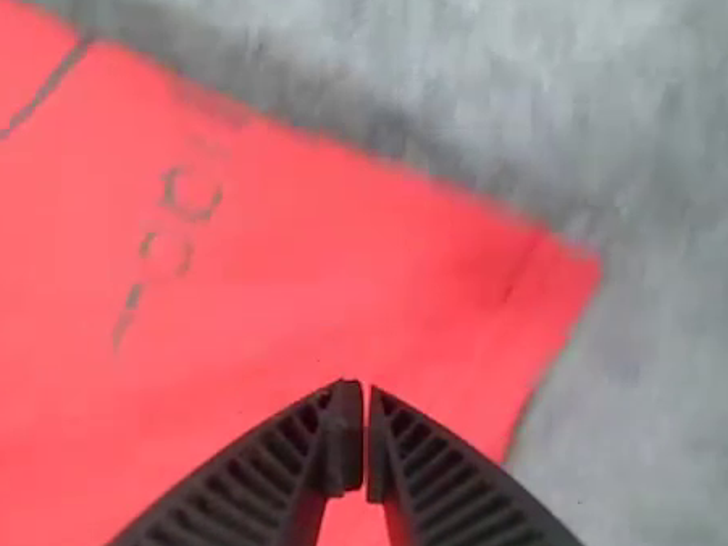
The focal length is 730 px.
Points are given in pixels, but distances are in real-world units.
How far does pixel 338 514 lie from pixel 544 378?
65 millimetres

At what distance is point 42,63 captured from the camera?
0.172 m

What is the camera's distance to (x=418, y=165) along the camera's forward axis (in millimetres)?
173

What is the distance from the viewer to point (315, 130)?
17.3cm

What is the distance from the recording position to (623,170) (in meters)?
0.170

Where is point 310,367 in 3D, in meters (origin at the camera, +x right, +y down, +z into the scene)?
(-0.013, 0.023, 0.178)

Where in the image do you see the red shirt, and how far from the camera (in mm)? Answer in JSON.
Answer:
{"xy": [125, 383], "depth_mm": 178}

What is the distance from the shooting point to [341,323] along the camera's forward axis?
180 mm

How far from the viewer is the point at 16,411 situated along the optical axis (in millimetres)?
181

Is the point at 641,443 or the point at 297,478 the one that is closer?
the point at 297,478

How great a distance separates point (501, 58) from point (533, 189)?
3.1 cm

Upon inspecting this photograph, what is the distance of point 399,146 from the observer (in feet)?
0.565

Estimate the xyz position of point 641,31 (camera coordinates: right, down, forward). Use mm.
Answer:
(63, -55, 163)

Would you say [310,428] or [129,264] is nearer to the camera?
[310,428]

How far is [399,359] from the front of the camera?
0.597ft

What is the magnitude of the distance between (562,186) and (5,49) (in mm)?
132

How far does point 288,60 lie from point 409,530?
4.45 inches

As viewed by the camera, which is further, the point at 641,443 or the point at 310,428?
the point at 641,443
